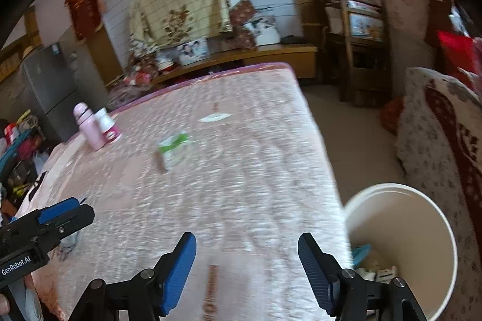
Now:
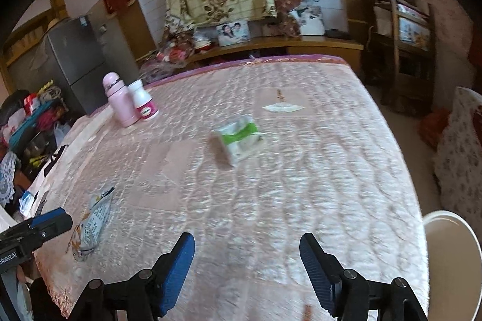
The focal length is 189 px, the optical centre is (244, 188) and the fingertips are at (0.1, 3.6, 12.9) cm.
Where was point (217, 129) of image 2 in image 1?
[159, 143]
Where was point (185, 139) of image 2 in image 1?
[138, 155]
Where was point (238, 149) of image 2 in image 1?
[171, 156]
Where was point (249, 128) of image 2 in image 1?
[181, 138]
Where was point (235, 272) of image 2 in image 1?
[164, 244]
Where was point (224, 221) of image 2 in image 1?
[158, 209]
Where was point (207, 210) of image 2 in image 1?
[148, 204]
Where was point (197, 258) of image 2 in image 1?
[140, 238]
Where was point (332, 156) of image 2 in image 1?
[245, 149]
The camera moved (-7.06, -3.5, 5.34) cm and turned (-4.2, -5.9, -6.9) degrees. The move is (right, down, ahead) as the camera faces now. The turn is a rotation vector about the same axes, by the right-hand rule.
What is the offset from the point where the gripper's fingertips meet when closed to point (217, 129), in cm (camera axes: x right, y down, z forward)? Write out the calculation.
Match in image 1: (159, 143)
Lens distortion: too large to triangulate
Depth ≈ 26.2 cm
Right of the camera ≈ -3.8 cm
Down from the camera ≈ -8.5 cm
Offset = (right, down, depth) - fingertips = (-3.8, -8.5, 26.2) - (0.1, 3.6, 12.9) = (-3.9, -12.1, 13.3) cm
Is that point where the fingertips would close? no
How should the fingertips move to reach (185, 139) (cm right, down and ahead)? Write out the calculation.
Match in image 1: (138, 155)
Lens distortion: too large to triangulate
Depth ≈ 30.3 cm
Right of the camera ≈ -10.0 cm
Down from the camera ≈ -8.3 cm
Offset = (right, down, depth) - fingertips = (-10.0, -8.3, 30.3) - (0.1, 3.6, 12.9) = (-10.1, -11.9, 17.4) cm
Is that point where the fingertips would close? no
